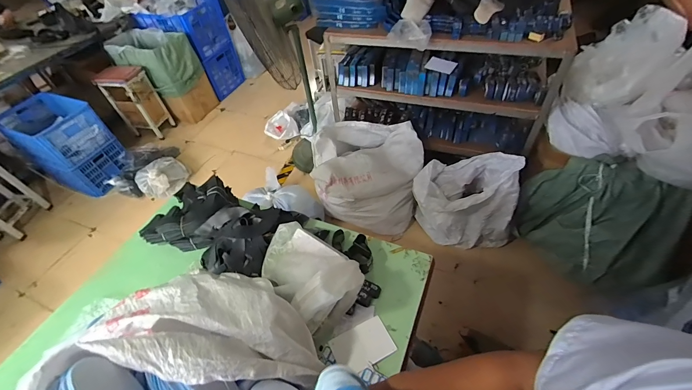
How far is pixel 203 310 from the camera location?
0.615 m

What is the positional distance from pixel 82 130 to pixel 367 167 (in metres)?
2.133

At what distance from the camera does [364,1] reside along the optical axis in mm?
1429

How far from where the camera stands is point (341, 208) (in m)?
1.797

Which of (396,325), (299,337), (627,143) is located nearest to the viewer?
(299,337)

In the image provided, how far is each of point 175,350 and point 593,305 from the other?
1795 mm

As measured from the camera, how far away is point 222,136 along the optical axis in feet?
8.974

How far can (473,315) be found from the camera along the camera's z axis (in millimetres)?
1618

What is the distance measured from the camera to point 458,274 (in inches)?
67.64

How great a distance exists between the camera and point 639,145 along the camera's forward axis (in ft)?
3.811

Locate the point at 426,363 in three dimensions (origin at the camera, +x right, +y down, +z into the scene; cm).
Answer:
(33.9, 71.1, 129.4)

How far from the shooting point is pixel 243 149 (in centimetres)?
256.8

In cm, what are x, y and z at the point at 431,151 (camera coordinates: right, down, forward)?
(51.9, -26.2, 185.9)

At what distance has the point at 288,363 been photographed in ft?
2.108

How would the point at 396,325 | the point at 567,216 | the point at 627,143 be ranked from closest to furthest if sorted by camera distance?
the point at 396,325 → the point at 627,143 → the point at 567,216

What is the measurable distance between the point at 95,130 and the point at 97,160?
22.3cm

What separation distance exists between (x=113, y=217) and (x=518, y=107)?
105.70 inches

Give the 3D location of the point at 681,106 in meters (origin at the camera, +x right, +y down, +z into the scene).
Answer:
(1.322, -0.347, 1.210)

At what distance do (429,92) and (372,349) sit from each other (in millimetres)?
1238

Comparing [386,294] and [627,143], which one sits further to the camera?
[627,143]

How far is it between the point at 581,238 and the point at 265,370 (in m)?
1.407

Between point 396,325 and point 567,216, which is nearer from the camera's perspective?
point 396,325

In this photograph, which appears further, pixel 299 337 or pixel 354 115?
pixel 354 115
